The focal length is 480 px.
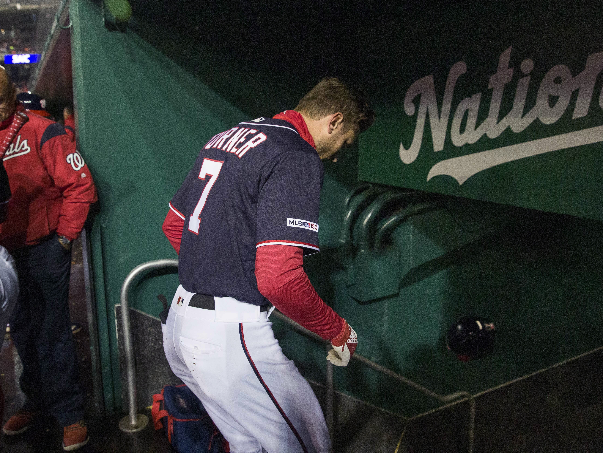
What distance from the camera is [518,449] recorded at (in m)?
4.81

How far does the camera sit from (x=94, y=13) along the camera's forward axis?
9.01 feet

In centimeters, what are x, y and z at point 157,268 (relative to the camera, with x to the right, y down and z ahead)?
(-91, 27, 305)

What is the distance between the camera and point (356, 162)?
3.81 meters

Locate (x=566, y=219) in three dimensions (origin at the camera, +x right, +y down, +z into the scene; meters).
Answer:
(2.42, -0.06, 4.32)

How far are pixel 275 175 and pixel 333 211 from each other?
2293 mm

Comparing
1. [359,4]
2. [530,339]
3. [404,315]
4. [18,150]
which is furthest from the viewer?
[530,339]

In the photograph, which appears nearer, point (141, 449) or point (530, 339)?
point (141, 449)

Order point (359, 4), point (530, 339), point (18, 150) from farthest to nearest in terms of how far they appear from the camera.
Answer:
1. point (530, 339)
2. point (359, 4)
3. point (18, 150)

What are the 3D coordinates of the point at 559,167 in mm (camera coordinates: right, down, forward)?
(1290, -296, 2365)

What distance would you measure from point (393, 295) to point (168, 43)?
2.35 meters

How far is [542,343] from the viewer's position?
459 cm

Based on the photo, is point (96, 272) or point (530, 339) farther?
point (530, 339)

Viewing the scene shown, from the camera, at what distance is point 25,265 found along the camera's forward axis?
8.52 feet

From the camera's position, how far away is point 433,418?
4175 mm

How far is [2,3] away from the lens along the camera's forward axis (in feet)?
66.4

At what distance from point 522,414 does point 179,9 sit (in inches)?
191

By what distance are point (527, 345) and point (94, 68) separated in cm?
424

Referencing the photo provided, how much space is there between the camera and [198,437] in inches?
98.5

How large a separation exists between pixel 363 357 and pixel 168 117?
1868 millimetres

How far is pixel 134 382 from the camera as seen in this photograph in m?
2.86

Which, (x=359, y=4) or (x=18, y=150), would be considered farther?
(x=359, y=4)

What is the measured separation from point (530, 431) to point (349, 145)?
4.56 meters
